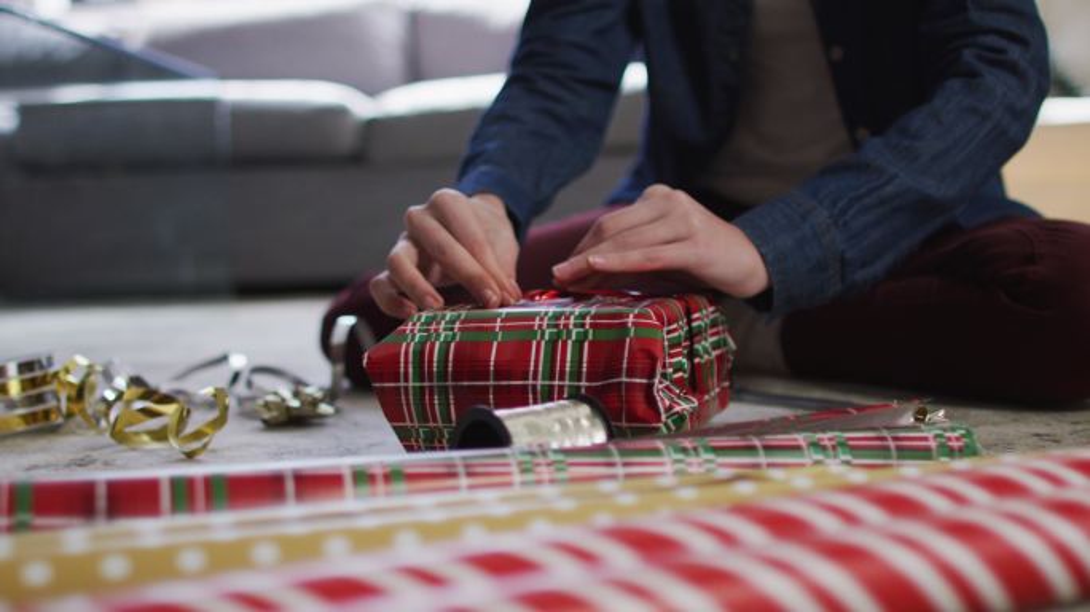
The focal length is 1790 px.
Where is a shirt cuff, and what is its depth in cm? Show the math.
Pixel: (795, 252)
Opposite edges: (778, 198), (811, 305)
Span in the image = √((811 − 778)² + (305 − 198)²) = 112 px
Physical span ≈ 8.9 cm
Depth = focal length × physical span ÷ span in the image = 1790 × 8.9 ÷ 112 = 142.2 cm
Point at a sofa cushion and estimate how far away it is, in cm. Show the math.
Pixel: (188, 123)
Opposite edges: (16, 129), (370, 113)
Span in the image = √((370 − 16)² + (129 − 113)²) = 354 px
Physical span ≈ 64.5 cm
Depth = focal length × physical span ÷ span in the image = 1790 × 64.5 ÷ 354 = 326.1 cm
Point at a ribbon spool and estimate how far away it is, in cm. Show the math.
Pixel: (534, 426)
Opposite edges: (454, 431), (607, 421)
Span in the image = √((607 − 454)² + (431 − 421)²) = 153 px
Physical span ≈ 9.7 cm
Depth = focal length × physical span ÷ span in the image = 1790 × 9.7 ÷ 153 = 113.5 cm
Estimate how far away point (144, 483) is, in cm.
96.7
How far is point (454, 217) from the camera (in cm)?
138.1
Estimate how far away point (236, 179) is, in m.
3.391
